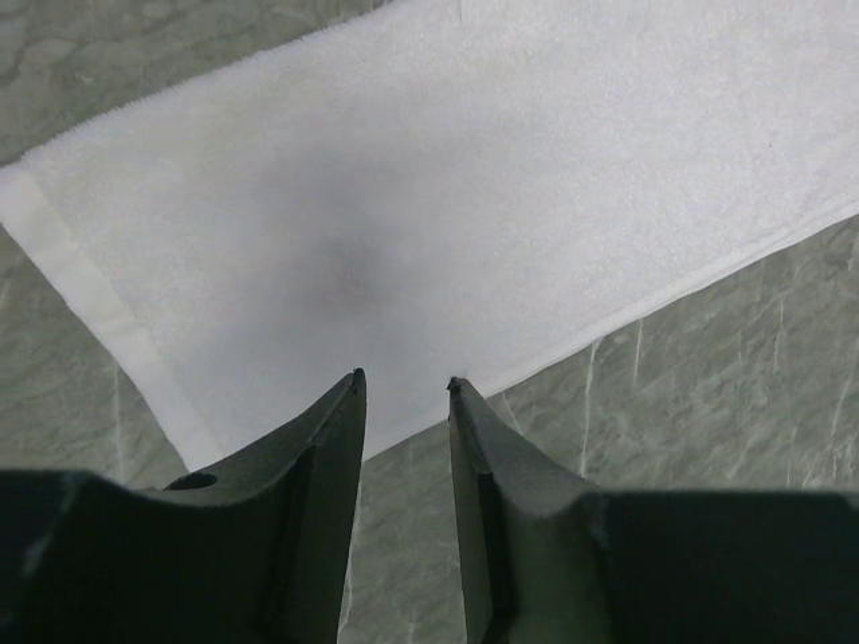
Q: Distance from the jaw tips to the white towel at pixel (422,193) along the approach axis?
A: ~11.1cm.
